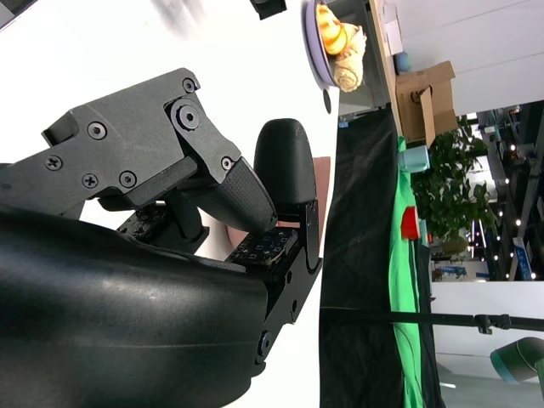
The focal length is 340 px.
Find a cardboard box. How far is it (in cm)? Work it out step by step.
Pixel: (423, 91)
Edges: (423, 70), (434, 140)
Apparent size = √((434 - 423)² + (140 - 70)²) = 71 px
Physical size ≈ 36.7 cm
Distance from the camera = focal length · physical size / apparent size = 340 · 36.7 / 71 = 175.7 cm
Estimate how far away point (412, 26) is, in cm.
170.4
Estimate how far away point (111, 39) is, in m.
0.23
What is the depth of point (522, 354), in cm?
114.5
